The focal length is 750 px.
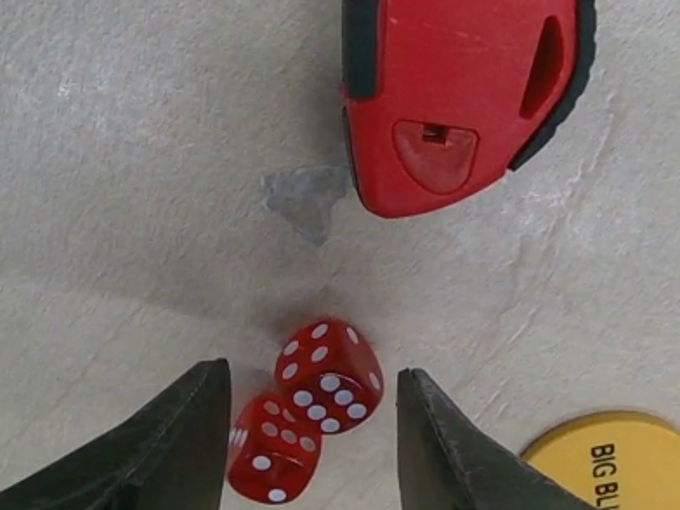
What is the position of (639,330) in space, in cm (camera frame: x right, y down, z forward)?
(6.8, 1.7, 16.8)

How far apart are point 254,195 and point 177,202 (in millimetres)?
15

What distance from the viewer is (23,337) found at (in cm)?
16.6

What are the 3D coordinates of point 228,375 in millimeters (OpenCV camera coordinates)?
(-21, 23, 142)

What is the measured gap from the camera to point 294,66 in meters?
0.14

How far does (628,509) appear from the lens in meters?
0.19

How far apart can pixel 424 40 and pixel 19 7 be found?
7.1 cm

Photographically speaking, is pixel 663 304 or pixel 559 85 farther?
pixel 663 304

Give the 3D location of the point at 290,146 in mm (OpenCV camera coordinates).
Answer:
(-9, -21, 144)

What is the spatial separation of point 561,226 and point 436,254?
2.6 centimetres

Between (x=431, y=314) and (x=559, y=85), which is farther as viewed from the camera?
(x=431, y=314)

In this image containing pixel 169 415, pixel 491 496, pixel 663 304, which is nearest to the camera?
pixel 491 496

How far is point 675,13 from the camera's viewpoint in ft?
0.43

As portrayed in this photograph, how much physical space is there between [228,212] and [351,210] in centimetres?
2.5

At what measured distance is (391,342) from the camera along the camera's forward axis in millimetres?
169

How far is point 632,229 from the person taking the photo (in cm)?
15.5

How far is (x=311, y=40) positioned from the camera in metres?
0.13

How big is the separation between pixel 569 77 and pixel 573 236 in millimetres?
46

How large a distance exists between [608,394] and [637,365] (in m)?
0.01

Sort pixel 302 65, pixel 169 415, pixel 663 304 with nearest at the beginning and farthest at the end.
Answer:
pixel 169 415
pixel 302 65
pixel 663 304

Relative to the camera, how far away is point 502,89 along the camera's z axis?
117 mm

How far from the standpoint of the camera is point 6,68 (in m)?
0.14

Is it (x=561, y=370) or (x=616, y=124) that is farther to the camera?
(x=561, y=370)
